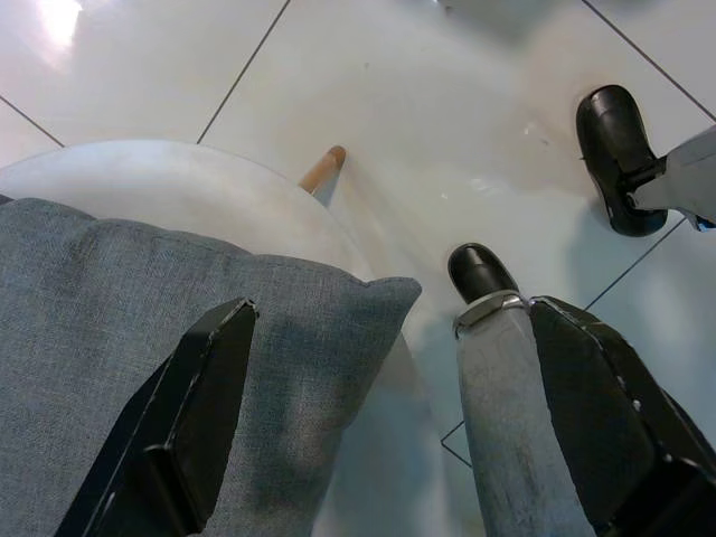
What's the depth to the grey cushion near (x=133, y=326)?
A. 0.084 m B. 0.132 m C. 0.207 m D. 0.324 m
C.
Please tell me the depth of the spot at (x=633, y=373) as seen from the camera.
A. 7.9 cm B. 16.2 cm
A.
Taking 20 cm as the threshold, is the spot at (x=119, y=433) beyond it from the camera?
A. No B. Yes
A.
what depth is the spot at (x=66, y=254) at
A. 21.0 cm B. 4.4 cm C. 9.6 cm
A.
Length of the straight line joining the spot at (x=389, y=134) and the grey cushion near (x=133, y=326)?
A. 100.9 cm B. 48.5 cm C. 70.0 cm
B.
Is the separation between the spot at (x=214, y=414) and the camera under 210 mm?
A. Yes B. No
A.
